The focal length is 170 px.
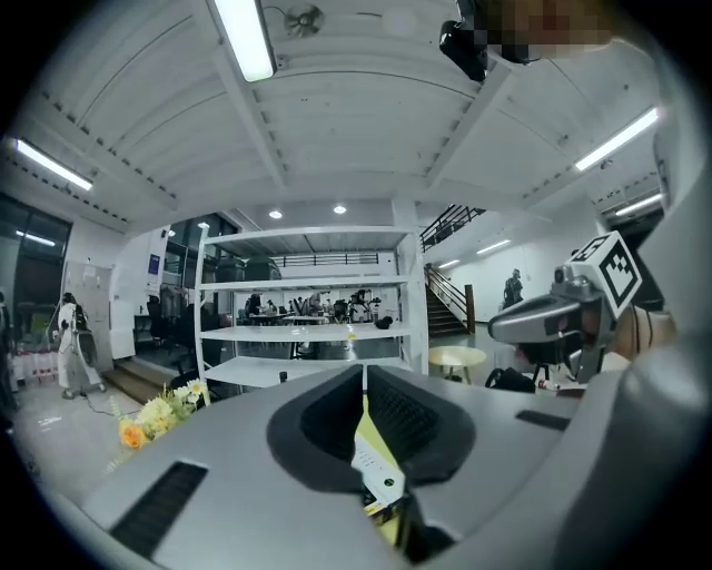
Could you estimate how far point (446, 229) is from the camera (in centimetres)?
539.6

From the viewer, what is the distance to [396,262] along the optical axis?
1.93 meters

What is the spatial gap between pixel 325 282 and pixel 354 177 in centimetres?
157.3

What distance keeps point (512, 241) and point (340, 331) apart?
16.529ft

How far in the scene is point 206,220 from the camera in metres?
4.46

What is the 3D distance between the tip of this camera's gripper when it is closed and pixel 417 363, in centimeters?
165.4

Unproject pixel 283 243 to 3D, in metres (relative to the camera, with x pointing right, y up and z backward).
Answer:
(-0.726, 0.406, -1.516)

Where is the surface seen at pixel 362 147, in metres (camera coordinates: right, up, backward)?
(0.041, 1.516, -1.541)

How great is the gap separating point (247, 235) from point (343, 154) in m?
1.37

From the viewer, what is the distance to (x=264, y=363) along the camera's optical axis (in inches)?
60.50

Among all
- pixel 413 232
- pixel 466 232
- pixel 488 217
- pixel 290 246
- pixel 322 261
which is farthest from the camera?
pixel 322 261

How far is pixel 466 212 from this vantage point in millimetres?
4320

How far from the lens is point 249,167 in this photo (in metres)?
1.58

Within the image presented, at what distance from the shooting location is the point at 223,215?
5069 mm

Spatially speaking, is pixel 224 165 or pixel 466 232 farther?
pixel 466 232

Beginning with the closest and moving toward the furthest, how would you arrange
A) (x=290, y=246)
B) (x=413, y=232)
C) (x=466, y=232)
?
(x=413, y=232) < (x=290, y=246) < (x=466, y=232)

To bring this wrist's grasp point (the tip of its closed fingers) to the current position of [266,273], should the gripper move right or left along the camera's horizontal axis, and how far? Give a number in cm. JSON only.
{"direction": "left", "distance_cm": 81.8}

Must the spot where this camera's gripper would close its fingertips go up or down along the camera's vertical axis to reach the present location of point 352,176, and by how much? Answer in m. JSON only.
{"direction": "up", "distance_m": 1.476}

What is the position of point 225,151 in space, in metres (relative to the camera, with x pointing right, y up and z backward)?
(-1.454, 1.459, -1.250)

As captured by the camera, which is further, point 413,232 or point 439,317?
point 439,317

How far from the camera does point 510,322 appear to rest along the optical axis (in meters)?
0.14

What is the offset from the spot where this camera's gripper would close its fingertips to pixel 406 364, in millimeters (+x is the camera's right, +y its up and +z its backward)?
(481, -753, -1466)

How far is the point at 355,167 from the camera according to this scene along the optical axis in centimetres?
185.7

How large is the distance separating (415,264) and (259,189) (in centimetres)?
217.1

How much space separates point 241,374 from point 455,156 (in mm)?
2997

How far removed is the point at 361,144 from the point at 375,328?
1896 millimetres

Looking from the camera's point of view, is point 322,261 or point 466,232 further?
point 322,261
